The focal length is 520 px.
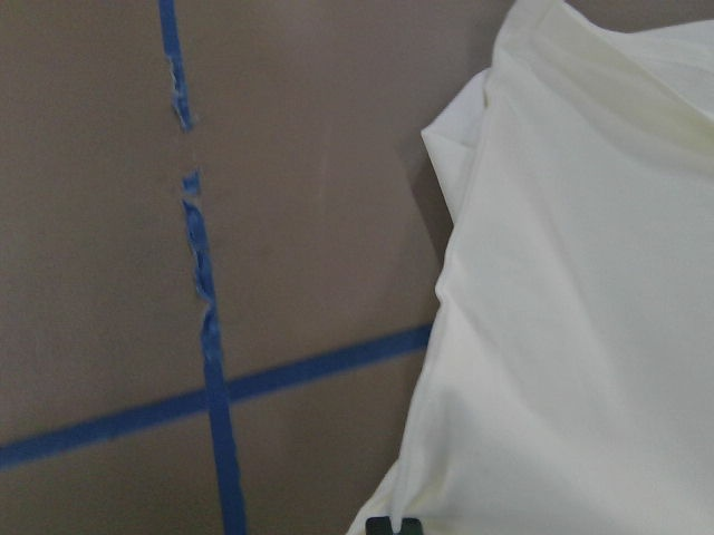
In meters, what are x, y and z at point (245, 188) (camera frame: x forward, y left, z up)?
(0.258, 0.055, 0.041)

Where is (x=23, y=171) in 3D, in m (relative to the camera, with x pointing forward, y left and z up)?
(0.268, 0.173, 0.052)

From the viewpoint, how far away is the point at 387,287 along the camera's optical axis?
0.237 m

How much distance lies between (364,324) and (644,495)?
0.429 ft

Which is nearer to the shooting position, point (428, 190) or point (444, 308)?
point (444, 308)

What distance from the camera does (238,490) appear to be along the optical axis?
209mm

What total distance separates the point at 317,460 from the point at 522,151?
0.174 meters

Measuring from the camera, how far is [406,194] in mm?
254

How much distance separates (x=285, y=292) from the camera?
0.238 metres

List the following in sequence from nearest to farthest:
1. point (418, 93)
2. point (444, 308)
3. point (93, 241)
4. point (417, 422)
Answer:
point (417, 422), point (444, 308), point (93, 241), point (418, 93)

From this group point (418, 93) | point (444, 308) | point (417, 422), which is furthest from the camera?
point (418, 93)

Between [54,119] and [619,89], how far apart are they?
0.299 meters

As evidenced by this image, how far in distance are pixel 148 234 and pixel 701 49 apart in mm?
308

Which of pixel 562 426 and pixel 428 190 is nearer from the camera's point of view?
pixel 562 426

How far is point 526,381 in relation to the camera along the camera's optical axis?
0.703ft

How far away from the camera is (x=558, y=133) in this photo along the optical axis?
26.1 centimetres

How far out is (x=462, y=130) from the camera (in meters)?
0.263

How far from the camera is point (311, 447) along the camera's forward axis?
8.42 inches

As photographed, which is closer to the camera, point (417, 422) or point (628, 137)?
point (417, 422)

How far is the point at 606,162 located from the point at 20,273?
28.8cm

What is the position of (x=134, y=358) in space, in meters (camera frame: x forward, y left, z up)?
(0.229, 0.099, -0.039)

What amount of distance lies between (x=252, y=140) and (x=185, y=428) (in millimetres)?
144

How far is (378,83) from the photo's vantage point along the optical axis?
28.0cm
